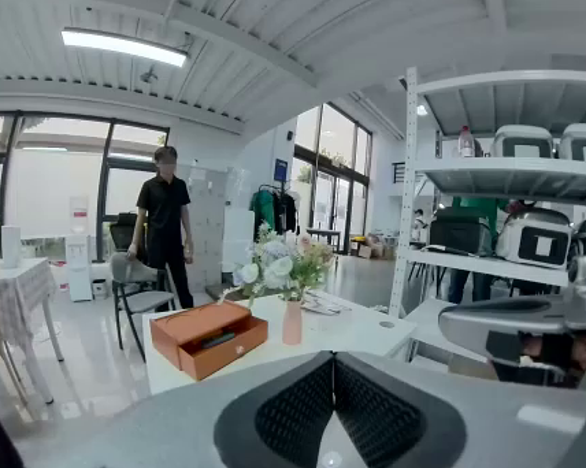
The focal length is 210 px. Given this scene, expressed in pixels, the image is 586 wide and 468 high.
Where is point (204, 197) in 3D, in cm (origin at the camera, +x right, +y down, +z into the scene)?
(-131.3, -54.3, 305.4)

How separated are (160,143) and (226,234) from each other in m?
1.727

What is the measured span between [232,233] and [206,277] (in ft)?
2.581

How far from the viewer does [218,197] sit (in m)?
3.195

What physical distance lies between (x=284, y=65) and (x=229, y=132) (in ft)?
6.018

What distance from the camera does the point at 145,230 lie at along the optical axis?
175.2 cm

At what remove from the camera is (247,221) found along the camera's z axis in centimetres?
346.2

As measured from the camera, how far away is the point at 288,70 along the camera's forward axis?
1.914m

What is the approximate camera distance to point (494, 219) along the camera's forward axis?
1016 millimetres

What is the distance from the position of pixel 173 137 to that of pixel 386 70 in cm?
295.5

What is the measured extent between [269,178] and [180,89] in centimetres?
207.7

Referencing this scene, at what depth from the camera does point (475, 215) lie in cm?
74.6

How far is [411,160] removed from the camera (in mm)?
852

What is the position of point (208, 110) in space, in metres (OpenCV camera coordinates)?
(-1.405, -1.993, 3.112)

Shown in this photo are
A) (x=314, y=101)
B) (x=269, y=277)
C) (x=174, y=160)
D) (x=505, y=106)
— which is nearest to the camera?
(x=269, y=277)

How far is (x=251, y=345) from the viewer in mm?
506

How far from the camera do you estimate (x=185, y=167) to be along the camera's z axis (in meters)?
2.860

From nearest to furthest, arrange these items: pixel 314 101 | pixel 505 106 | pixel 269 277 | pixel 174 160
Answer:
pixel 269 277 < pixel 505 106 < pixel 174 160 < pixel 314 101

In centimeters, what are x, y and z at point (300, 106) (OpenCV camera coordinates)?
(4.9, -168.2, 253.6)

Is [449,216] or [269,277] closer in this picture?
[269,277]

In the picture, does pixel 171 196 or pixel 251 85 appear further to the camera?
pixel 251 85

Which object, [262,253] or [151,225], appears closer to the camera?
[262,253]

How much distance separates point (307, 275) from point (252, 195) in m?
3.444
